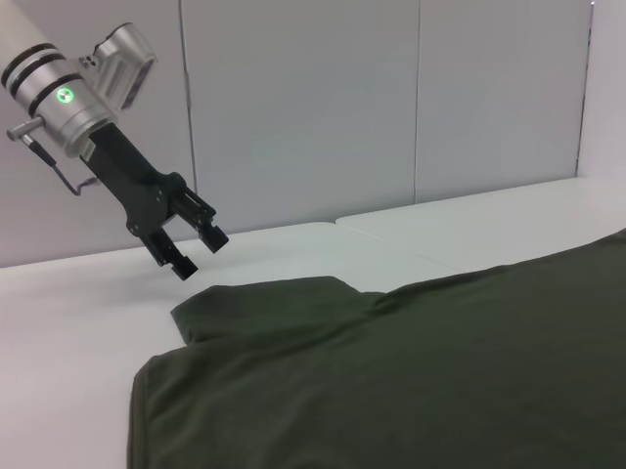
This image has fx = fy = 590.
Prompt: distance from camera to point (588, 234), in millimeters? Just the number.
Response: 807

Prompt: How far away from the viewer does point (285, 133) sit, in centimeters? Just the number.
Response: 87.7

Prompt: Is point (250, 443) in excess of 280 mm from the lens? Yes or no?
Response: Yes.

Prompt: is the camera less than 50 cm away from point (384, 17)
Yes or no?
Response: No.

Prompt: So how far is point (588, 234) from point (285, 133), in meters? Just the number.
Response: 0.446

